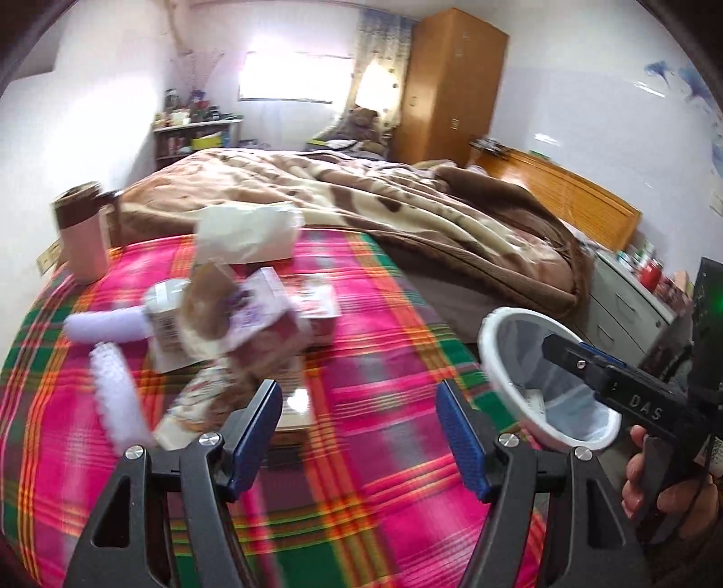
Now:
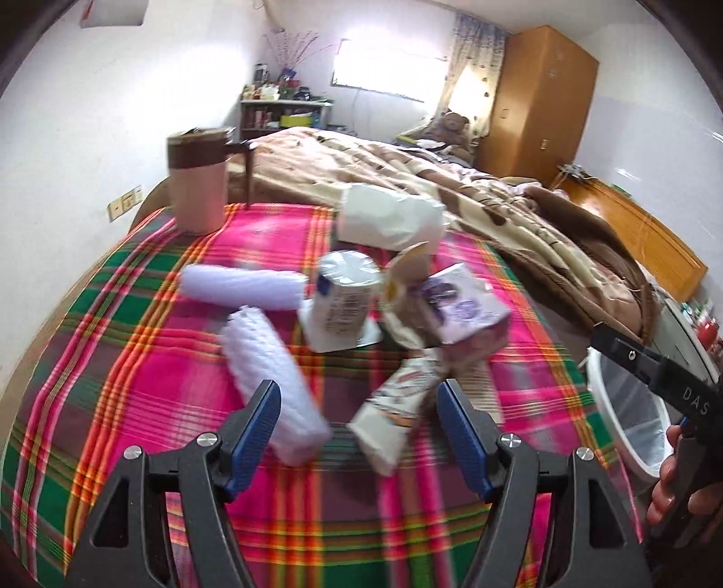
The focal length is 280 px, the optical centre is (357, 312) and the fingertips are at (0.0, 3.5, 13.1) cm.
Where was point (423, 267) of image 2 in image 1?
[225, 280]
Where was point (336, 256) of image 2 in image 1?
[160, 286]
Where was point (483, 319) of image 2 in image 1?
[257, 321]
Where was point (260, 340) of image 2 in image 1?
[107, 370]
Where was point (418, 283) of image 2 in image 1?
[226, 295]
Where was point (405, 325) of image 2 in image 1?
[210, 339]
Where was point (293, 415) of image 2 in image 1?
[120, 427]
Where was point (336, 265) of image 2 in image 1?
[155, 295]
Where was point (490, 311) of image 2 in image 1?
[267, 313]
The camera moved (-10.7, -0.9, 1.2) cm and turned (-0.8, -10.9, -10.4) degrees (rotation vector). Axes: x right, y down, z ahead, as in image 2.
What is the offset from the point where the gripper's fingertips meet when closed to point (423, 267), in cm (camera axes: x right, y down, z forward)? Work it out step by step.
Match in image 1: (225, 280)
Lens distortion: too large to triangulate
Depth ≈ 20.3 cm
Right of the camera ≈ 4.9 cm
Down from the camera ≈ -3.4 cm
From the fingertips = (right, down, depth) - fingertips = (4.9, -3.4, 20.3) - (0.0, 3.5, 13.1) = (4.9, -6.9, 7.2) cm
Between the fingers? no
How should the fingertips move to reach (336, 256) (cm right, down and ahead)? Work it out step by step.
Match in image 1: (160, 286)
Lens distortion: too large to triangulate
Depth ≈ 21.0 cm
Right of the camera = (x - centre x) × depth / focal length = (336 - 357) × 21.0 / 280 = -1.6 cm
Down from the camera = (y - centre y) × depth / focal length = (256 - 312) × 21.0 / 280 = -4.2 cm
From the fingertips = (right, down, depth) - fingertips = (-1.6, -4.2, 21.0) - (0.0, 3.5, 13.1) = (-1.6, -7.7, 7.9) cm
Between the fingers? no
